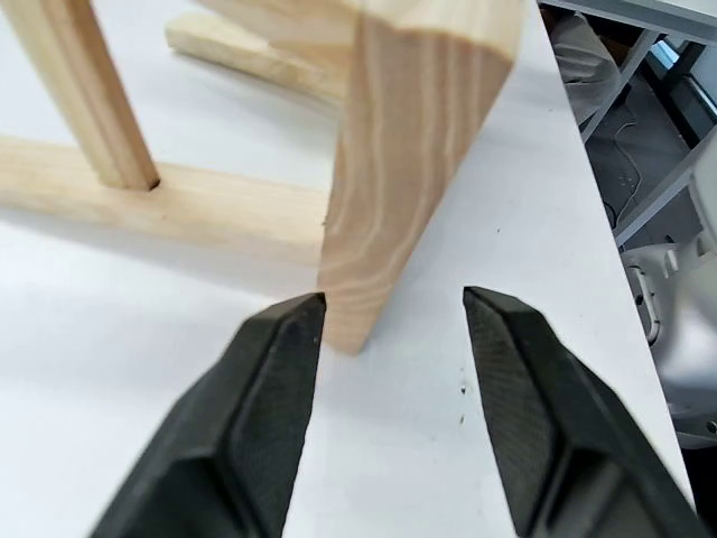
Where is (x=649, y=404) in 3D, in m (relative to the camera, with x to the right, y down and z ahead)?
(0.137, 0.059, 0.171)

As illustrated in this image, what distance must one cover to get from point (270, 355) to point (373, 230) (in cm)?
5.2

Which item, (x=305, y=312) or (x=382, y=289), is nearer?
(x=305, y=312)

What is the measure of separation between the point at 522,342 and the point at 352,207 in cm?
5.8

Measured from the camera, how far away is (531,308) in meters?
0.076

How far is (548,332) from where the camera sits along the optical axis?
6.9 centimetres

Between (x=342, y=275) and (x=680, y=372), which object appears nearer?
(x=342, y=275)

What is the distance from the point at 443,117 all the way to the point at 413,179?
0.016 meters

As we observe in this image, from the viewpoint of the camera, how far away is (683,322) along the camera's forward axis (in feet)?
0.692

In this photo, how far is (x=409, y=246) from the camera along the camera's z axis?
0.102 m

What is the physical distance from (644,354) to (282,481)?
0.699 ft

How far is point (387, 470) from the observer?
0.135 m

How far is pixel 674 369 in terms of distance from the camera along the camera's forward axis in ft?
0.725

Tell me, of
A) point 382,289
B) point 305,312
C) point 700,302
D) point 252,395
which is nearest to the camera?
point 252,395

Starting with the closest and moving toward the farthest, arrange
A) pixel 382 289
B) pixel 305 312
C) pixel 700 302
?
pixel 305 312 < pixel 382 289 < pixel 700 302

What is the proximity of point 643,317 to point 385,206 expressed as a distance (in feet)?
0.728

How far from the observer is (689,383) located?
22.0 cm

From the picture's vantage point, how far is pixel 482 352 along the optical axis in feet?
0.280

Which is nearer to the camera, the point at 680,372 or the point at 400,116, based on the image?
the point at 400,116

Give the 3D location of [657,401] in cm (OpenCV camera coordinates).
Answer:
(14.3, 5.9, 17.2)

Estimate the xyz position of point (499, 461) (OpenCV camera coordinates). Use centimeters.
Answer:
(2.7, 3.9, 7.6)

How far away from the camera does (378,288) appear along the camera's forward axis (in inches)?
4.73
